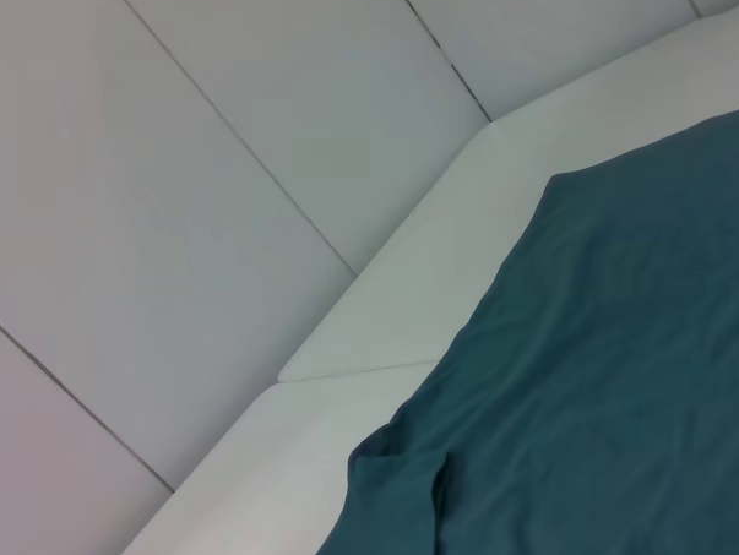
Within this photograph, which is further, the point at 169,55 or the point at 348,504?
the point at 169,55

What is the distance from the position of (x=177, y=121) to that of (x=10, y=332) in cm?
32.1

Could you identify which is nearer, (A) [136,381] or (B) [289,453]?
(B) [289,453]

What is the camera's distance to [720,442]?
1.224 feet

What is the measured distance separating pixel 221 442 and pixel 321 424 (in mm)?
211

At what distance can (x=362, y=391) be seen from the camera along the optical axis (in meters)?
0.735

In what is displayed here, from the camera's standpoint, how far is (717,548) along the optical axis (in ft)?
1.070

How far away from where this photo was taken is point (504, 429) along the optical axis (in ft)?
1.652

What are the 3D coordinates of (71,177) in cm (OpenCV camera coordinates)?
(-34.6, -11.7, 87.4)

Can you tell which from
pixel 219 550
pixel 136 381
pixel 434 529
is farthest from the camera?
pixel 136 381

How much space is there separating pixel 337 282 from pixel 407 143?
0.255 m

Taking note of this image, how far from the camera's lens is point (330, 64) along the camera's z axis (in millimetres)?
1084

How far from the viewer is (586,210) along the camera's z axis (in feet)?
2.264

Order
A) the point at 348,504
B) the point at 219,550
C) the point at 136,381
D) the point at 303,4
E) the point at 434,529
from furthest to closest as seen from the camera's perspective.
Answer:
the point at 303,4
the point at 136,381
the point at 219,550
the point at 348,504
the point at 434,529

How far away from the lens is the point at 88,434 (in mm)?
870

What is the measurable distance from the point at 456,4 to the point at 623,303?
0.726 metres

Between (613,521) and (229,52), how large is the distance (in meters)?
0.806

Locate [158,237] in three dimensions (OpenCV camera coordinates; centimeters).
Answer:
(-26.2, -5.0, 92.8)

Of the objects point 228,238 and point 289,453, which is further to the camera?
point 228,238

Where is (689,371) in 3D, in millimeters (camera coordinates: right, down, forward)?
(184, 54, 429)

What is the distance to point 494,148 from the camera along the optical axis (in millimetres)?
1081

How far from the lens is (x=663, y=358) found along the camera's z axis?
1.492ft

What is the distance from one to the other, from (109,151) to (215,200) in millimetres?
141
